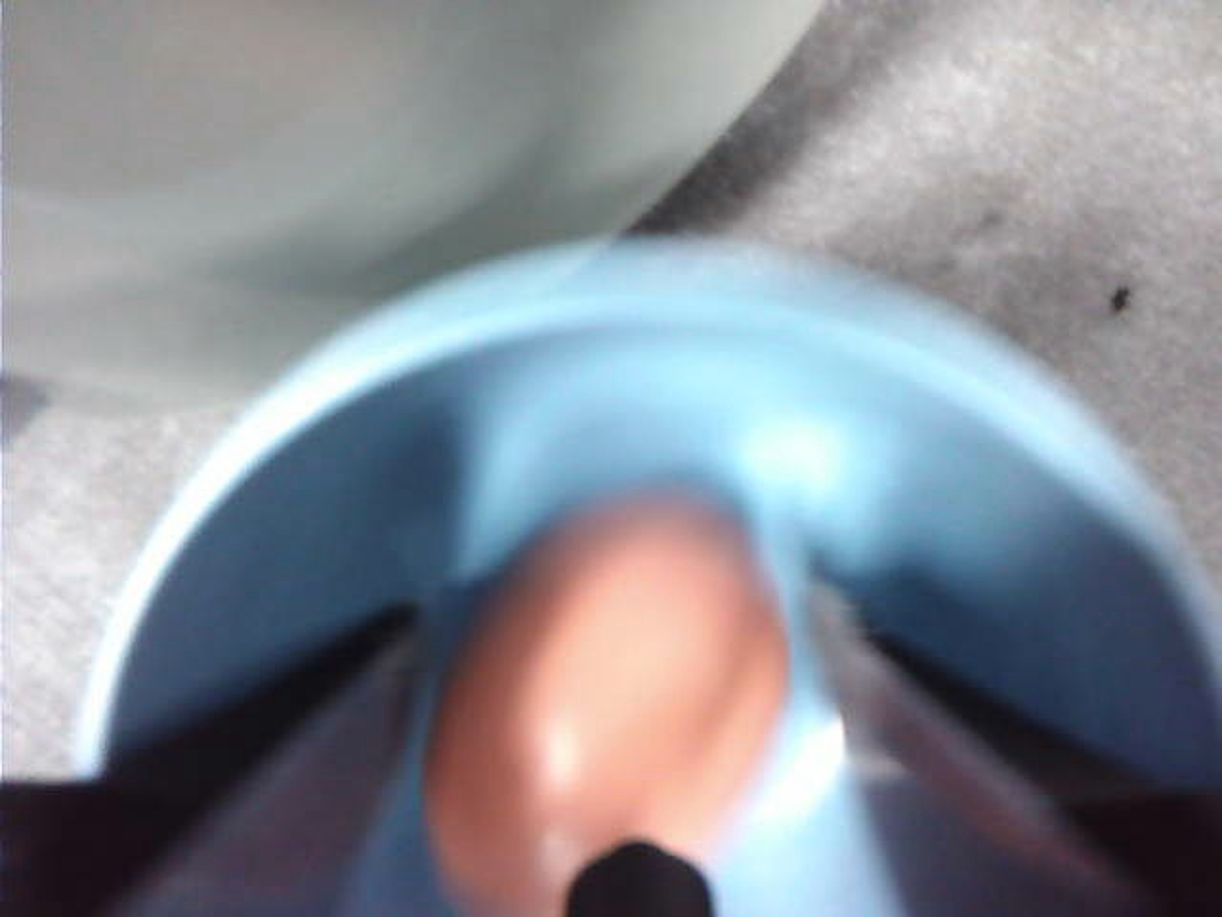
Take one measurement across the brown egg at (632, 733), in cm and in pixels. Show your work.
True span ~ 4.1 cm
Edge pixels: (472, 643), (740, 794)
Span in the image = sqrt((740 - 472)**2 + (794 - 643)**2) = 308 px
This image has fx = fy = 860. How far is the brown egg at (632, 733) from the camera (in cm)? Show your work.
Distance from the camera = focal length * true span / span in the image = 860 * 4.1 / 308 = 11.4 cm
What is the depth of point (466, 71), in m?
0.123
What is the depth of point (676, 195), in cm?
14.8
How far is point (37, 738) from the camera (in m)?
0.165
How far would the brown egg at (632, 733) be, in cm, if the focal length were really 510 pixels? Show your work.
Distance from the camera = focal length * true span / span in the image = 510 * 4.1 / 308 = 6.8 cm
